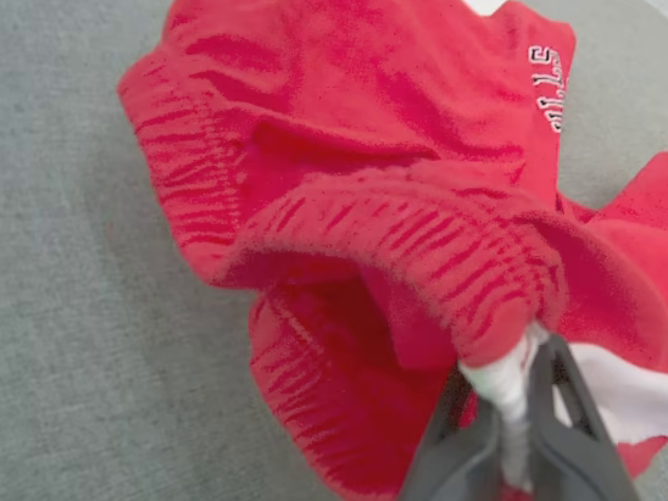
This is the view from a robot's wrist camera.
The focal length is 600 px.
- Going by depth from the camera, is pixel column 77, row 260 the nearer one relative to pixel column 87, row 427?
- nope
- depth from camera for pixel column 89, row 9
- 26.4 cm
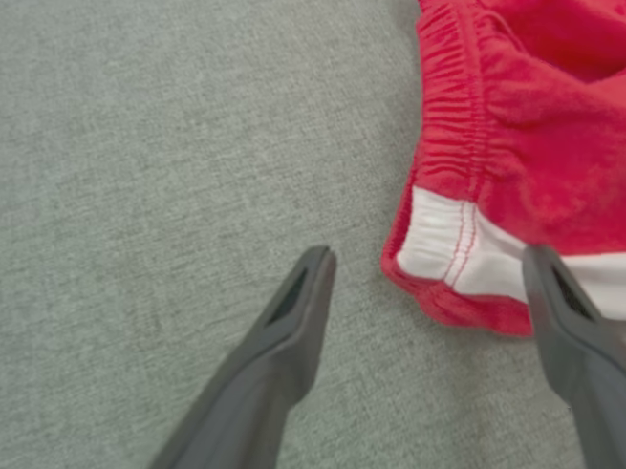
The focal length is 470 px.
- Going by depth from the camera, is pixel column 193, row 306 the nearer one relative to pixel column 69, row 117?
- yep
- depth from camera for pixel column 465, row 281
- 10.8 cm
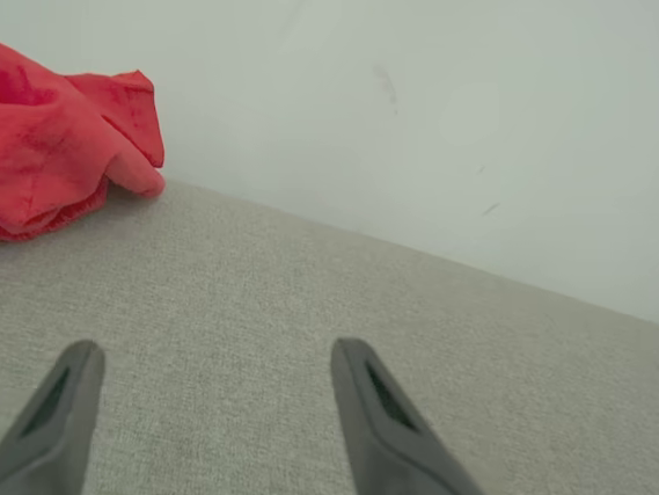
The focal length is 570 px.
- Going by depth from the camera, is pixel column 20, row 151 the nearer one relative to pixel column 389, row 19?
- yep
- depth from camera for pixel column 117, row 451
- 19.2 cm
